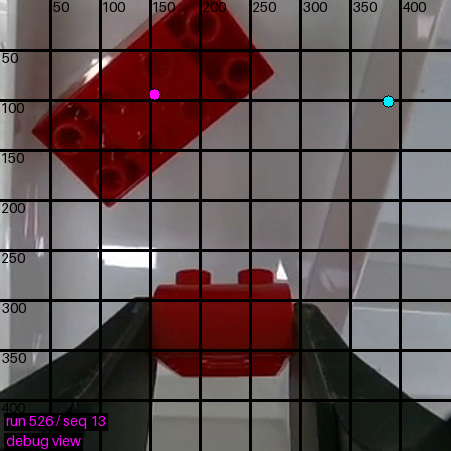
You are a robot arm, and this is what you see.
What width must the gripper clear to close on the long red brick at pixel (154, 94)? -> ~3.1 cm
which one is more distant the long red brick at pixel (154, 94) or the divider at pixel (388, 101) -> the divider
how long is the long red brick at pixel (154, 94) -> ~6.3 cm
